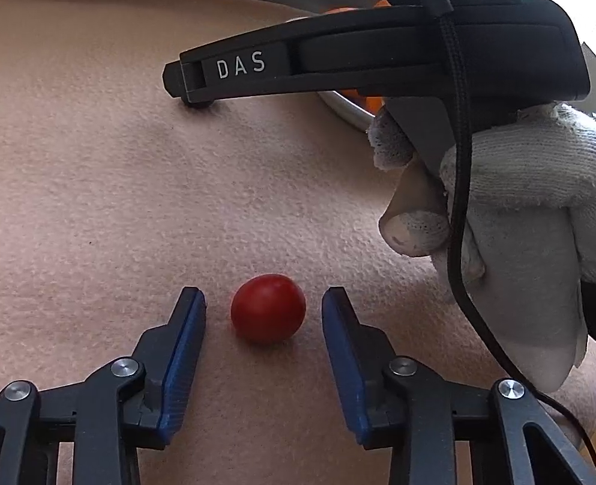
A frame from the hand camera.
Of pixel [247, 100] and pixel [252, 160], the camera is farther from pixel [247, 100].
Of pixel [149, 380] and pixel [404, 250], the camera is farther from pixel [404, 250].
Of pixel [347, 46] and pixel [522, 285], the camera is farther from pixel [522, 285].
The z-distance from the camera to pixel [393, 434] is 7cm.
